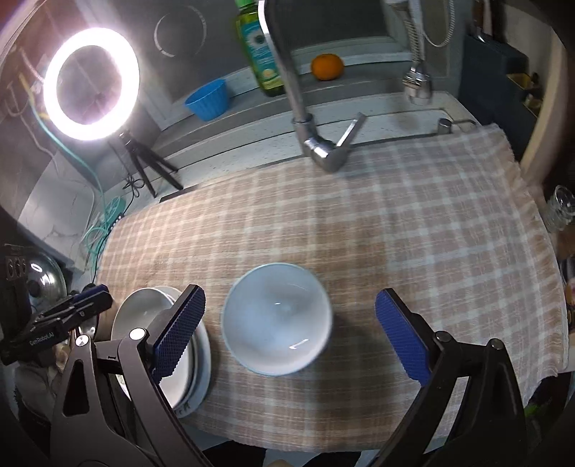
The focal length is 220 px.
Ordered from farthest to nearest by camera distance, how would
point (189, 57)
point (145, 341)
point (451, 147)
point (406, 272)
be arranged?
point (189, 57), point (451, 147), point (406, 272), point (145, 341)

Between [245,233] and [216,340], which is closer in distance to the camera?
[216,340]

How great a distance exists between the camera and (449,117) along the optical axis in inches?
13.66

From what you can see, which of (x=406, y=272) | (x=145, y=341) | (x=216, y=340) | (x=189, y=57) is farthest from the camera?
(x=189, y=57)

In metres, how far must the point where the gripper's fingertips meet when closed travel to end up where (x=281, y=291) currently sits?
0.09

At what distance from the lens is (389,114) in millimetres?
404

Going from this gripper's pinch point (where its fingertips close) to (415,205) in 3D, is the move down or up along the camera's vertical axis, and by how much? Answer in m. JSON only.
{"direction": "up", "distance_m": 0.065}

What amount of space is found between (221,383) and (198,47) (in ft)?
2.23

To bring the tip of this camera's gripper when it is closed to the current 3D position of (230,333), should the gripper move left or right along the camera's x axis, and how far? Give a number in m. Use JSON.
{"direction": "left", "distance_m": 0.058}

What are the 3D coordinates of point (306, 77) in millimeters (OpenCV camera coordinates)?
(42, -344, 423)

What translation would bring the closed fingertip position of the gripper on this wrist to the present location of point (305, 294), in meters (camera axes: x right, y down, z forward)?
(0.016, 0.027, 0.073)

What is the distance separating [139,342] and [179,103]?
0.64 meters

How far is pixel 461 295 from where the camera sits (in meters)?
0.18

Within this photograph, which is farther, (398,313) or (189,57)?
(189,57)

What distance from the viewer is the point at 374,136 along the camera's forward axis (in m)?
0.38

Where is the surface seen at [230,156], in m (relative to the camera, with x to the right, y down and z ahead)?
(-0.134, -0.168, 0.493)

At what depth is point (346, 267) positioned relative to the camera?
0.816 feet

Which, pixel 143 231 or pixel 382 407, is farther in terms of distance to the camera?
pixel 143 231

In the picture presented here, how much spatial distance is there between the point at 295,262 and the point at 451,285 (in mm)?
194

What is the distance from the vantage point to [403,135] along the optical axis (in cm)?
36.0

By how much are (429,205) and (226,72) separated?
54.5 cm

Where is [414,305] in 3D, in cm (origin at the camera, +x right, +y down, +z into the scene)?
(13.7, 8.5, 20.2)

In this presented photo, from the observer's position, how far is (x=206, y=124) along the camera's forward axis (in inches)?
17.95

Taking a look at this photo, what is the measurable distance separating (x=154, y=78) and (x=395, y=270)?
703mm

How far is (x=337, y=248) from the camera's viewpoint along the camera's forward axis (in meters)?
0.26

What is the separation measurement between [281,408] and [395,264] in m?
0.21

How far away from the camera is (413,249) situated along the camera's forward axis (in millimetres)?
231
